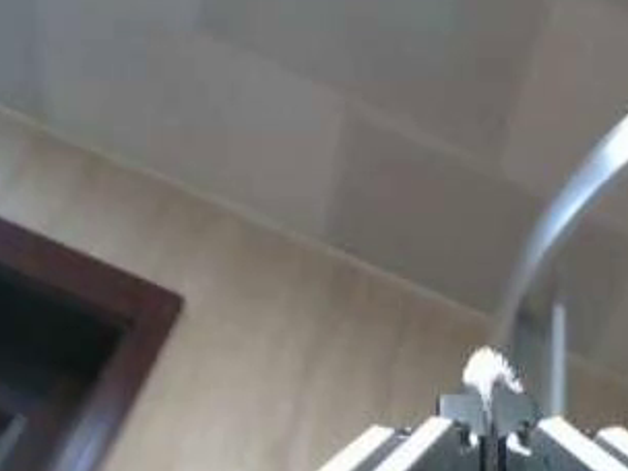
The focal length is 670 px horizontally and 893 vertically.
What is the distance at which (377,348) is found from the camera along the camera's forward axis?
1.37 metres

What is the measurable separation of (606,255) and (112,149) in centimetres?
104.8

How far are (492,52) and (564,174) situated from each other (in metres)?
0.21

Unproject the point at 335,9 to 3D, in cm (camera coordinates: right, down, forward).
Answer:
(4.2, -30.3, 121.1)

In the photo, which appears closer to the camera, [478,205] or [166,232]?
[478,205]

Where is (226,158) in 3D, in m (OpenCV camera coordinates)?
(-0.173, -0.121, 1.455)

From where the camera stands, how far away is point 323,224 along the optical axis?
1453 millimetres

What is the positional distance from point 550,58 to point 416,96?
254 millimetres

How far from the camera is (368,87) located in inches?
49.65

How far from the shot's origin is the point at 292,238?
58.92 inches

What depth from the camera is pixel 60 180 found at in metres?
1.51

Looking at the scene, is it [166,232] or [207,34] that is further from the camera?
[166,232]

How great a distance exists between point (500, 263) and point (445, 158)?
21.3 centimetres

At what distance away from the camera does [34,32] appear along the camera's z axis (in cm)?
146.6

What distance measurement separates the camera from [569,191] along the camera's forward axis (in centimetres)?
83.3

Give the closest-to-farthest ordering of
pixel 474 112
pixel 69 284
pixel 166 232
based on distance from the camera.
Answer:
1. pixel 474 112
2. pixel 69 284
3. pixel 166 232

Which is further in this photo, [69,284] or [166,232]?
[166,232]

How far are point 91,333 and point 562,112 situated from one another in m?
0.91

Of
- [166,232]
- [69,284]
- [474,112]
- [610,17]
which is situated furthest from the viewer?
[166,232]

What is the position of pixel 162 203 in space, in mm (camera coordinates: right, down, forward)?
(-308, -52, 1509)

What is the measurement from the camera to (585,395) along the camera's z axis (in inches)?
53.68

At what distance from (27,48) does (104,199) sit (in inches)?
10.70

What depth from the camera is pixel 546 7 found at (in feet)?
3.53
